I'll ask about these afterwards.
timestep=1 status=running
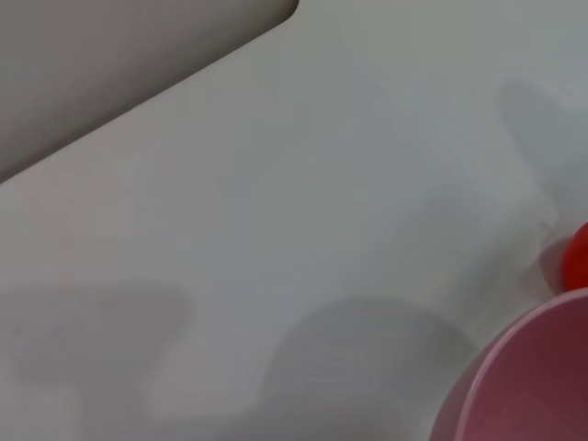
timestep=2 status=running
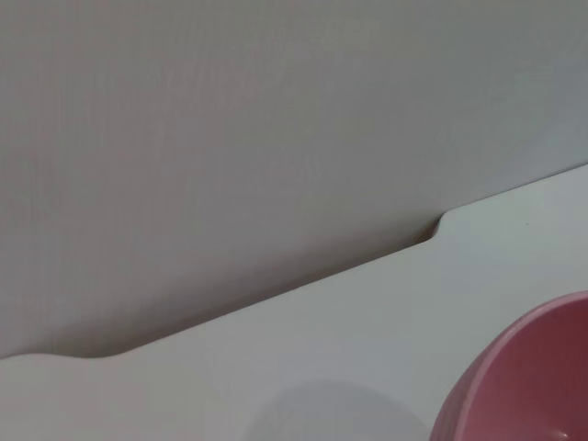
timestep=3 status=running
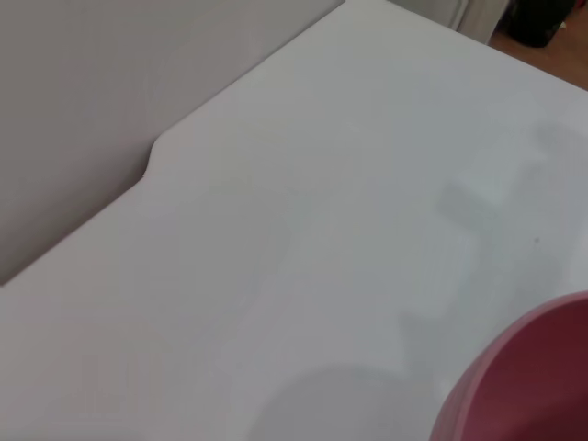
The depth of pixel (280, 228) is 16.3 inches.
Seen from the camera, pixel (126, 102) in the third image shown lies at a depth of 16.1 inches.
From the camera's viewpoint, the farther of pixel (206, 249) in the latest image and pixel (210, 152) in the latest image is pixel (210, 152) in the latest image.
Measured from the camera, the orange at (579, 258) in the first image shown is 13.8 inches away.
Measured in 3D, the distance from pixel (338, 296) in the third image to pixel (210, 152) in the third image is 6.5 inches.
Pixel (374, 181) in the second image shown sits 17.3 inches from the camera.
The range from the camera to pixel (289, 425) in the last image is 12.5 inches.
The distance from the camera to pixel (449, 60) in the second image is 15.4 inches.
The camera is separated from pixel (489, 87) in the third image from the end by 17.7 inches.
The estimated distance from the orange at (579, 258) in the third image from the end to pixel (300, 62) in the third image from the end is 9.4 inches.
